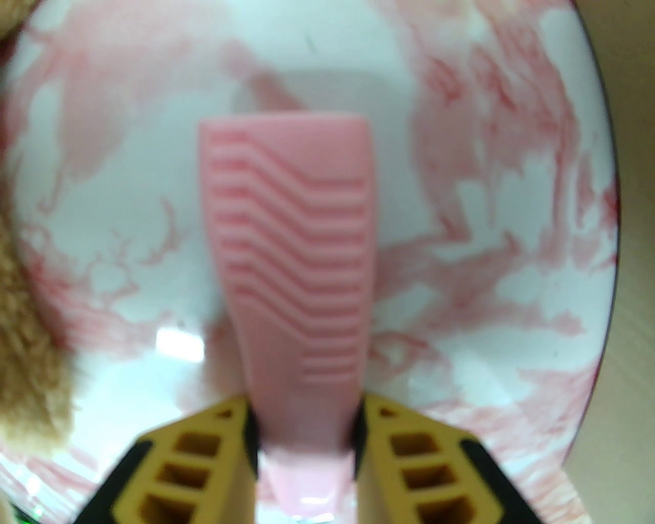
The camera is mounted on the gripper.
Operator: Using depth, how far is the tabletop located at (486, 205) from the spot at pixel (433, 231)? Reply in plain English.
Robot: Straight line: 1.6 centimetres.
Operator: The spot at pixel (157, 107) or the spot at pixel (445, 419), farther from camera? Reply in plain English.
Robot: The spot at pixel (445, 419) lies farther out.
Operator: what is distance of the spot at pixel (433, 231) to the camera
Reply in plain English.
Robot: I'd estimate 7.9 centimetres.
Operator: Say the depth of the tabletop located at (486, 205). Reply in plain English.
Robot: Looks like 7.7 centimetres.
